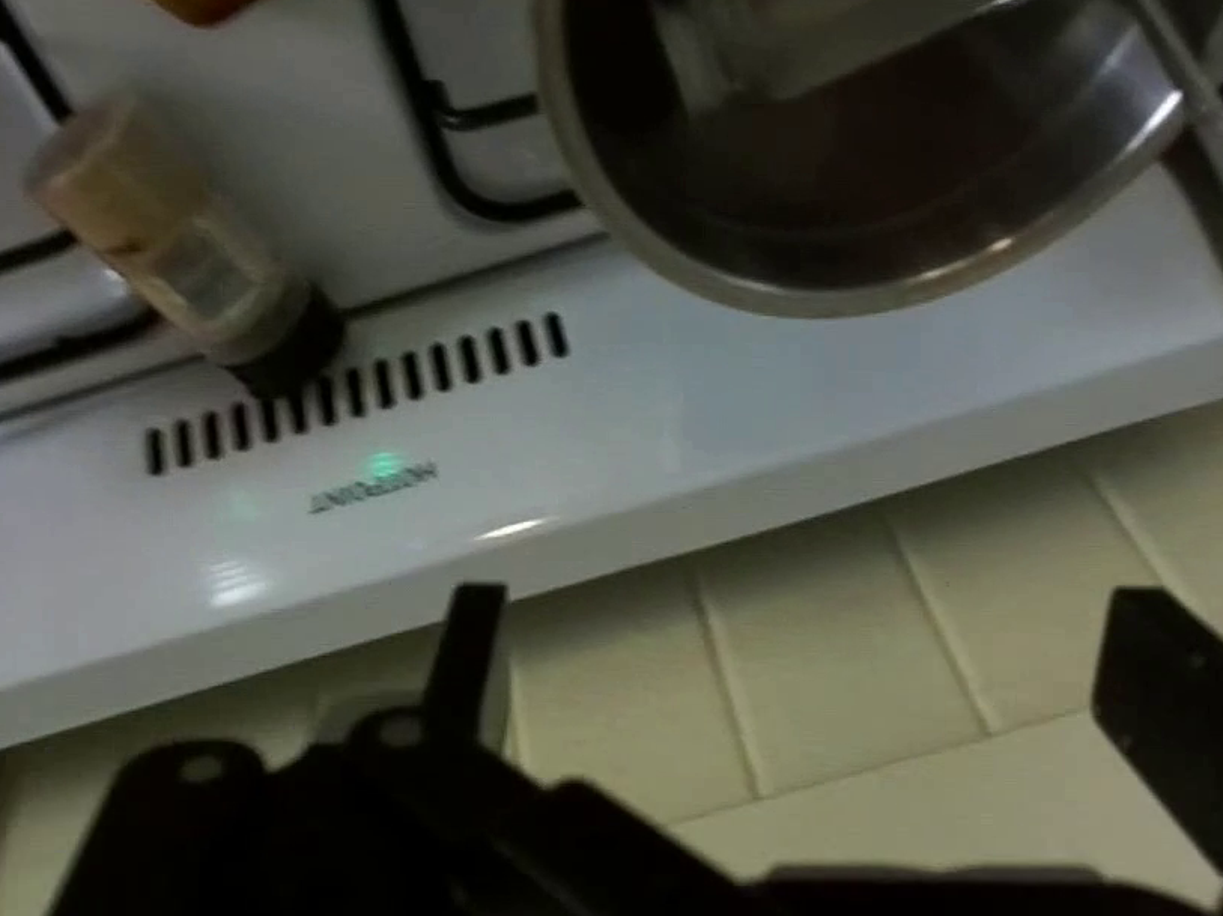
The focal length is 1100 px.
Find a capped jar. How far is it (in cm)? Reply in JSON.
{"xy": [193, 236], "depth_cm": 34.3}
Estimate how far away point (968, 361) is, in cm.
38.1
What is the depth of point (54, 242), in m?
0.349
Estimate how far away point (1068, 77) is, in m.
0.302
